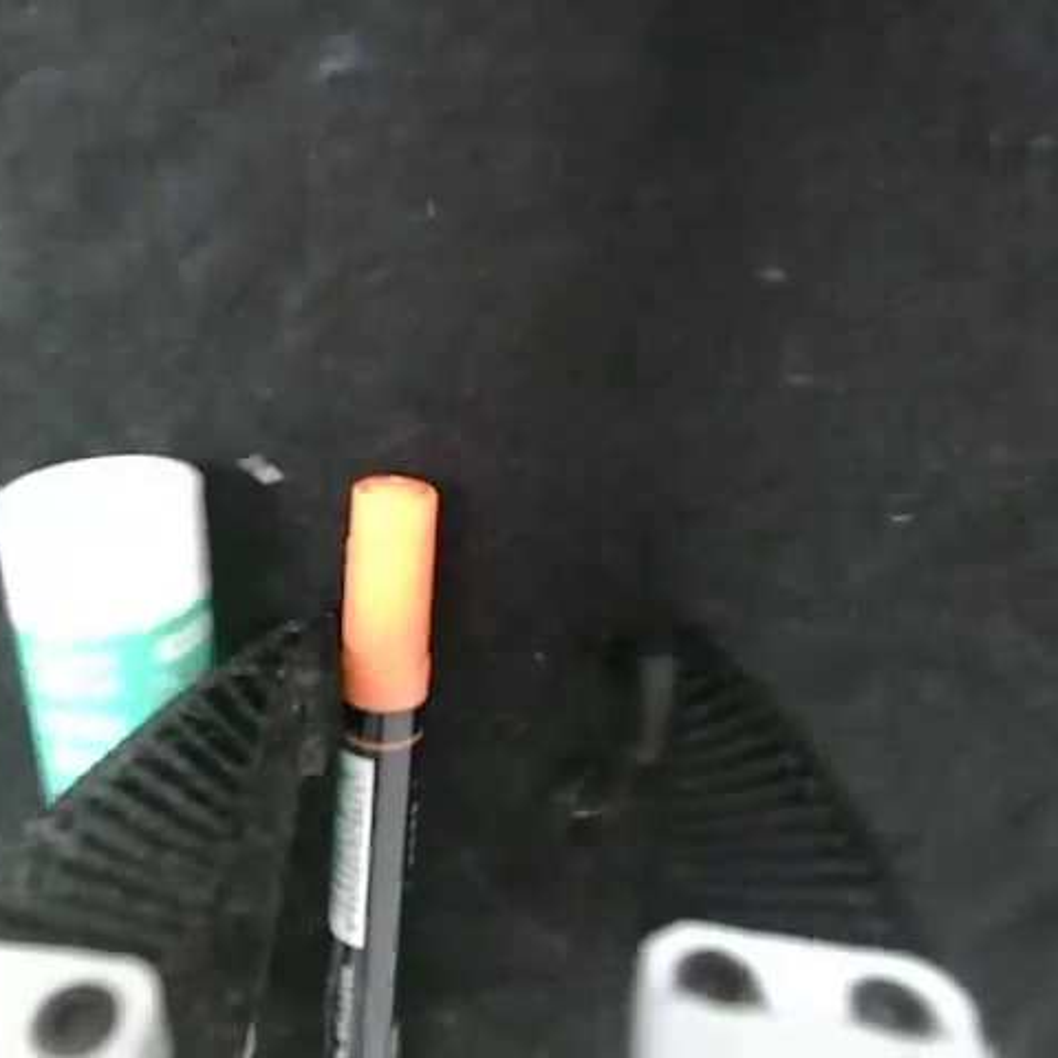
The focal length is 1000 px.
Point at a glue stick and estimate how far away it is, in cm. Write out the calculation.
Pixel: (106, 585)
Edges: (13, 641), (212, 602)
Size in the image = sqrt((212 - 13)^2 + (641 - 602)^2) = 203 px
True size: about 2.1 cm
Distance from the camera = focal length * true size / size in the image = 1000 * 2.1 / 203 = 10.3 cm
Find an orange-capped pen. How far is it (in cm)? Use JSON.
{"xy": [380, 594], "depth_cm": 11.1}
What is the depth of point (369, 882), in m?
0.12
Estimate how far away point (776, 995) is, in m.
0.07
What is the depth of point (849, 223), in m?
0.10
